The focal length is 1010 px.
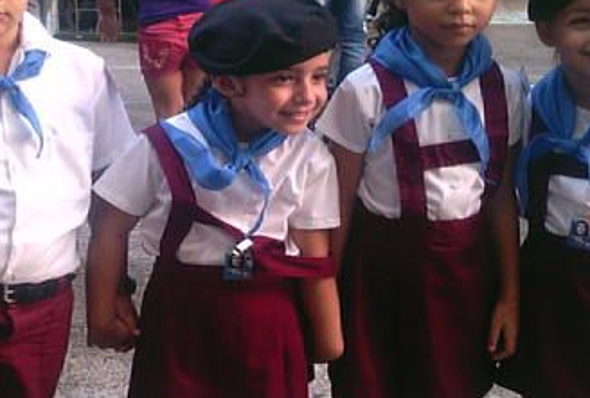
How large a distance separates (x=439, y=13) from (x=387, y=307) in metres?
0.61

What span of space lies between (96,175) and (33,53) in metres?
0.32

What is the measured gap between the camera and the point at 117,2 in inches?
386

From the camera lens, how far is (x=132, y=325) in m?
2.04

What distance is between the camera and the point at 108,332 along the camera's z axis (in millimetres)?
2009

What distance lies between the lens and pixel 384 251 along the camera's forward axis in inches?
82.8

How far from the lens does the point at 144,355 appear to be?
2.03 m

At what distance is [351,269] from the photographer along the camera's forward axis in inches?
83.7

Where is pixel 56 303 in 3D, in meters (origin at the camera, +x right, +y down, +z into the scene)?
(-0.48, 0.21, 1.98)

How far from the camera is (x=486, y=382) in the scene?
2242 mm

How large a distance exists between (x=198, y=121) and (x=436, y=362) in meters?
0.70

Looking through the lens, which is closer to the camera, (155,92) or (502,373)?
(502,373)

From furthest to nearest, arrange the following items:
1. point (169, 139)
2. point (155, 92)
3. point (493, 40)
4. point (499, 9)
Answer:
1. point (499, 9)
2. point (493, 40)
3. point (155, 92)
4. point (169, 139)

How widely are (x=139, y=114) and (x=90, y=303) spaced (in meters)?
4.57

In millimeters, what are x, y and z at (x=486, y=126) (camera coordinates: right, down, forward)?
(389, -148, 2118)

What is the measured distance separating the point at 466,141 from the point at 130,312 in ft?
2.52

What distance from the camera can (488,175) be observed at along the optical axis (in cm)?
213

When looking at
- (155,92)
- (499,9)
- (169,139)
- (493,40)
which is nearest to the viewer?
(169,139)

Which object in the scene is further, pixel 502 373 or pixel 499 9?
pixel 499 9

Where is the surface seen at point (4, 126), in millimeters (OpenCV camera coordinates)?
(-545, -135, 1849)

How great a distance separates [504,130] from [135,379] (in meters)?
0.92

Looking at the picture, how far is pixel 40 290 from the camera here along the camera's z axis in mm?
1923
